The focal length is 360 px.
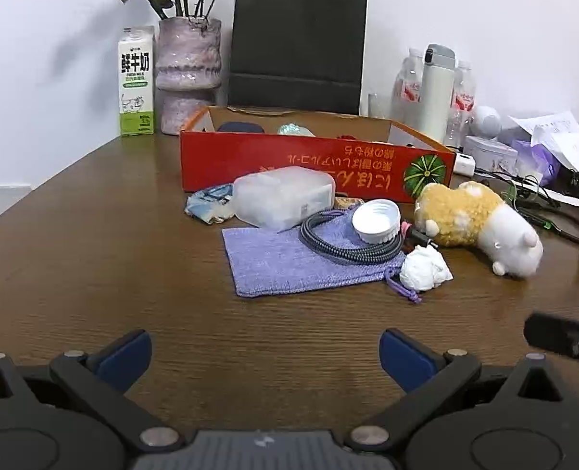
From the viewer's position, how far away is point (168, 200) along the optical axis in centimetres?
37.4

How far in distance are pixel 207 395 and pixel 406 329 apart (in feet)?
0.430

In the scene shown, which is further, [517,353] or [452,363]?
[517,353]

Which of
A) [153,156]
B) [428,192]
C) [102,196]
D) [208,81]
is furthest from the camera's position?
[208,81]

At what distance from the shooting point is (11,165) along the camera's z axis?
772 mm

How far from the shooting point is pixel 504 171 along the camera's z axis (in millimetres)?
613

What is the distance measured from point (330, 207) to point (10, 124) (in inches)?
35.85

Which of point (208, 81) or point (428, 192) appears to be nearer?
point (428, 192)

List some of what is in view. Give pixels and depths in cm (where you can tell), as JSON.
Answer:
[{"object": "purple cloth pouch", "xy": [283, 261], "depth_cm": 27.2}, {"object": "blue case", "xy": [239, 127]}, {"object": "black paper bag", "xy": [298, 43], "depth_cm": 60.7}, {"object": "shiny ball", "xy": [292, 129]}, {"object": "milk carton", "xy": [136, 80], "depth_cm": 62.2}, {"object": "red cardboard box", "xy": [307, 165]}]

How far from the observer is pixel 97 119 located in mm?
746

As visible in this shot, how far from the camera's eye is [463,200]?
30.9 cm

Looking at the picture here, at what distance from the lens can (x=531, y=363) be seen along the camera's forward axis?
7.9cm

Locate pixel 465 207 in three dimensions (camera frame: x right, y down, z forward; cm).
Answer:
(16.4, -2.6, 30.6)

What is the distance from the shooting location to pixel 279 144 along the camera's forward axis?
376 millimetres

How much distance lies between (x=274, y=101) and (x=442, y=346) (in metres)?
0.565

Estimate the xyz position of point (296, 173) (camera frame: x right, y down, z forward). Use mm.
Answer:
(7, -60, 345)

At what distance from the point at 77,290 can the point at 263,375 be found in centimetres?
14.8

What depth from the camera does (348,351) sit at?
0.654 ft
